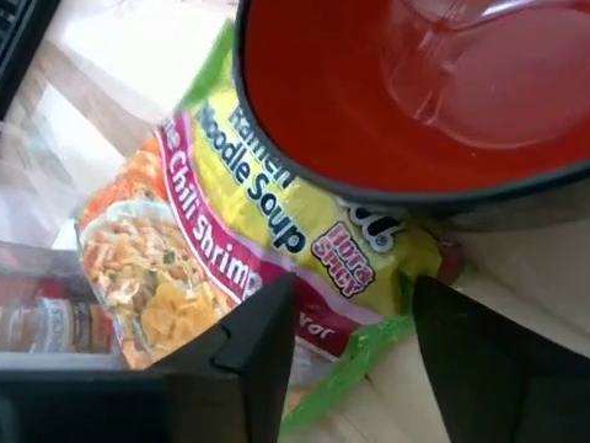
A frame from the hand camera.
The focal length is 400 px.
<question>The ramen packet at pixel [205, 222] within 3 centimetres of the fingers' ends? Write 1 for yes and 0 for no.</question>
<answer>0</answer>
